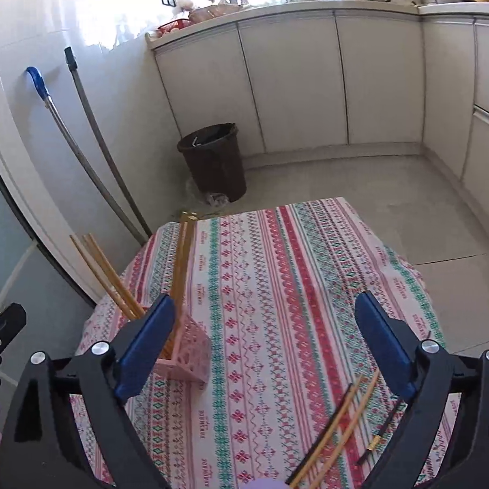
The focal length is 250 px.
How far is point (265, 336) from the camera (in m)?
0.330
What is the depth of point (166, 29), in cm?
83.1
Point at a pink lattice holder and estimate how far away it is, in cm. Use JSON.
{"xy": [189, 361], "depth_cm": 25.7}
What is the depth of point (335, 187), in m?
1.030
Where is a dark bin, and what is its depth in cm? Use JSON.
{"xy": [210, 151], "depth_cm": 89.2}
